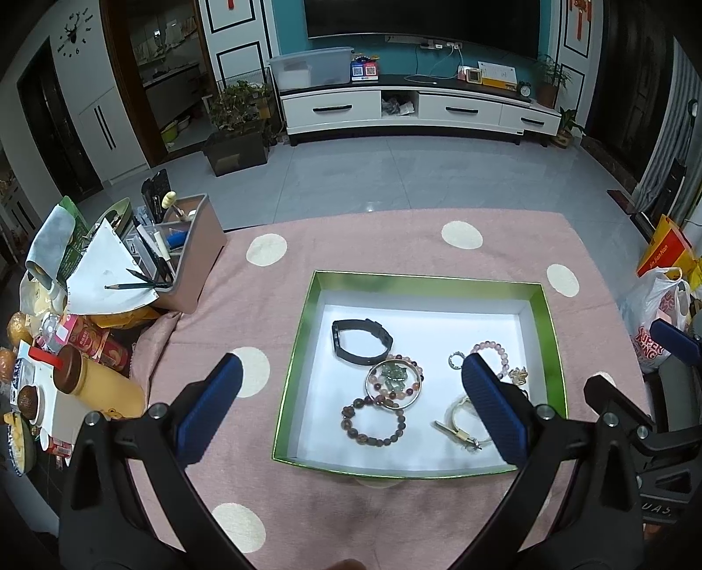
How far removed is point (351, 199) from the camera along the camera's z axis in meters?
1.226

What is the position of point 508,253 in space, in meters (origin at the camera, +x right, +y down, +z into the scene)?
(0.263, -0.041, 0.395)

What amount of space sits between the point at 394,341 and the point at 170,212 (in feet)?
1.352

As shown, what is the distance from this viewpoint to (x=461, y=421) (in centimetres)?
25.2

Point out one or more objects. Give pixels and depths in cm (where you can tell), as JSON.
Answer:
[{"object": "green-rimmed white box", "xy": [303, 333], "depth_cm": 27.3}, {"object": "pink bead bracelet", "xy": [494, 351]}, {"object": "black band", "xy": [361, 340]}, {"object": "cream watch", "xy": [461, 421], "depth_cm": 25.2}, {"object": "yellow bottle", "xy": [101, 386]}, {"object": "white plastic bag", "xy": [639, 310]}]

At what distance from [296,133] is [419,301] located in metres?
1.608

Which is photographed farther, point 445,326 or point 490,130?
point 490,130

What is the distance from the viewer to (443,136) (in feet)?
5.325

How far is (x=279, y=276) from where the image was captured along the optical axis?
398 millimetres

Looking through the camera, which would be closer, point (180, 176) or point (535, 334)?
point (535, 334)

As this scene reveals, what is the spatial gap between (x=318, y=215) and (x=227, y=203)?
54.2 centimetres

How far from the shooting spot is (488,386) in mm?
85

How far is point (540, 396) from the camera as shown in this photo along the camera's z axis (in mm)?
229

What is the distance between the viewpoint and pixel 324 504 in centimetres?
20.9

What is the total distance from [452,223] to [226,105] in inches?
66.63

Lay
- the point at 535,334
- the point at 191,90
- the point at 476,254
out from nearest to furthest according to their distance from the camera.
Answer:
1. the point at 535,334
2. the point at 476,254
3. the point at 191,90

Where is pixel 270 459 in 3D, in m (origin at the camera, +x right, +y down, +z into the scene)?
(-0.091, 0.203, 0.242)

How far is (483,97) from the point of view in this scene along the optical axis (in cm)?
131.2
